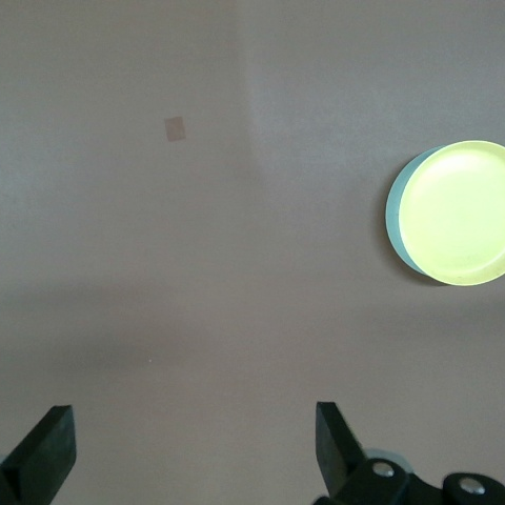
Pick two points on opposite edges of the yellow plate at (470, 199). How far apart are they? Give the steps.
Actual size ≈ 18.4 cm
Opposite edges: (469, 141), (469, 284)
Size in the image = 284 - 141 = 143 px
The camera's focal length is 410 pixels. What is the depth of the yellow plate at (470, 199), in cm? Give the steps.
Distance from the camera = focal length · actual size / size in the image = 410 · 18.4 / 143 = 52.8 cm
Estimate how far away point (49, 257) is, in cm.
55.0
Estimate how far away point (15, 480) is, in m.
0.111
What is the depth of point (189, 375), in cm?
57.3
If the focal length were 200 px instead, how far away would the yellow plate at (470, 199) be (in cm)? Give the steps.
Distance from the camera = focal length · actual size / size in the image = 200 · 18.4 / 143 = 25.7 cm
